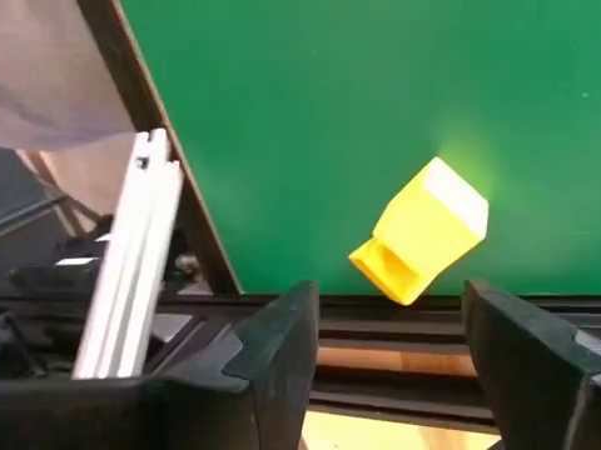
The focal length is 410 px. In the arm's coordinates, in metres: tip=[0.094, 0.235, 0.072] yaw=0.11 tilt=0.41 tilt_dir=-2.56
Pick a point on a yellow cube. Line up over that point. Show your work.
Yellow cube: pixel (431, 225)
Spot straight below the gripper: (437, 214)
Error right in the picture ≈ -0.002 m
Error up in the picture ≈ -0.005 m
Picture right, in the arm's axes = (cos(yaw), sin(yaw)) = (cos(0.11), sin(0.11)) = (0.994, 0.110)
Picture up, in the arm's axes = (-sin(yaw), cos(yaw)) = (-0.110, 0.994)
Move = error right × picture right + error up × picture up = -0.002 × (0.994, 0.110) + (-0.005) × (-0.110, 0.994) = (-0.001, -0.005) m
New position = tip + move = (0.094, 0.235) + (-0.001, -0.005) = (0.093, 0.230) m
Distance to move = √((-0.001)² + (-0.005)²) = 0.005 m
Already lined up (within 0.02 m)? 0.005 < 0.02, so yes
